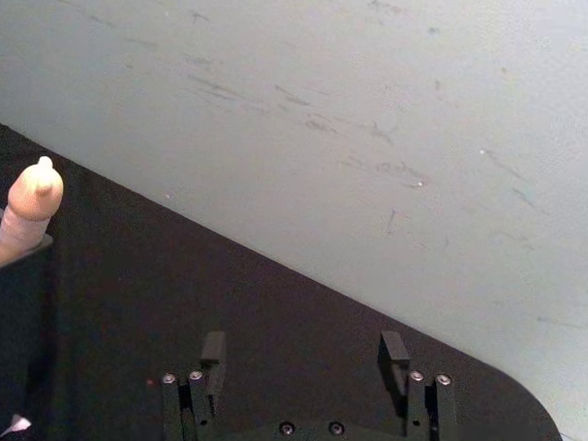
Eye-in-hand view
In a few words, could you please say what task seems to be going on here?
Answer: Unclear; the gripper is empty.
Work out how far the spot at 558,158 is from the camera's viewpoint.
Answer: 346 millimeters
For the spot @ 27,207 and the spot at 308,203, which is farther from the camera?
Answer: The spot at 308,203
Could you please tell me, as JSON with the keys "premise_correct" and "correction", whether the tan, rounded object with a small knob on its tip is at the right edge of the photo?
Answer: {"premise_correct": false, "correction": "The tan, rounded object is at the left edge of the photo."}
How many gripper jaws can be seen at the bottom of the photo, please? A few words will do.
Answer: Two gripper jaws.
